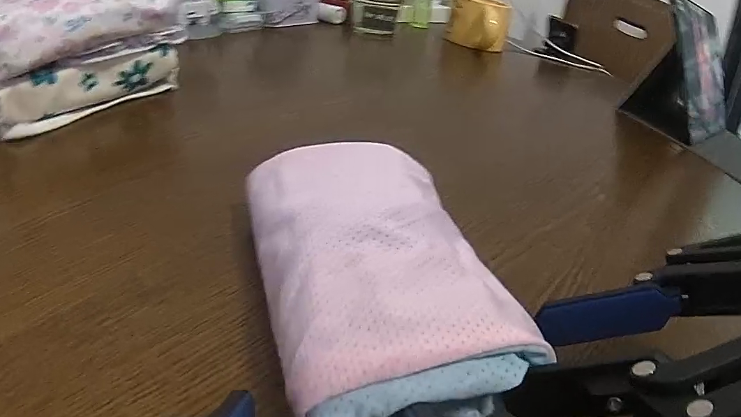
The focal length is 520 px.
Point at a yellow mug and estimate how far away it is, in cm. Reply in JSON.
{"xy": [479, 19], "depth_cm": 66.4}
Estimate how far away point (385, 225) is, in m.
0.20
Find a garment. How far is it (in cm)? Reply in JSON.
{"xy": [386, 312], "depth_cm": 16.2}
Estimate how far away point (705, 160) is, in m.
0.49
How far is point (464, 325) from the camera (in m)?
0.15
